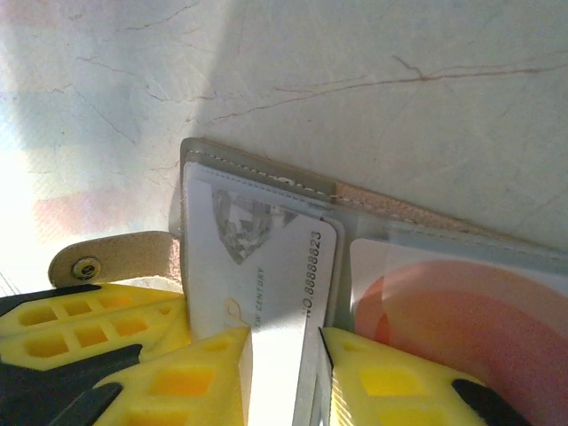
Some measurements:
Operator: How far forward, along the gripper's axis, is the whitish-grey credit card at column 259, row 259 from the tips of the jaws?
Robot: Something like 0.017 metres.
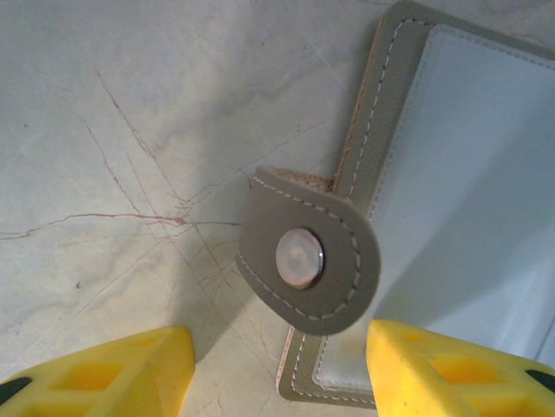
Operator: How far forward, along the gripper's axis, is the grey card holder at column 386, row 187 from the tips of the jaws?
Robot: Something like 0.007 metres.
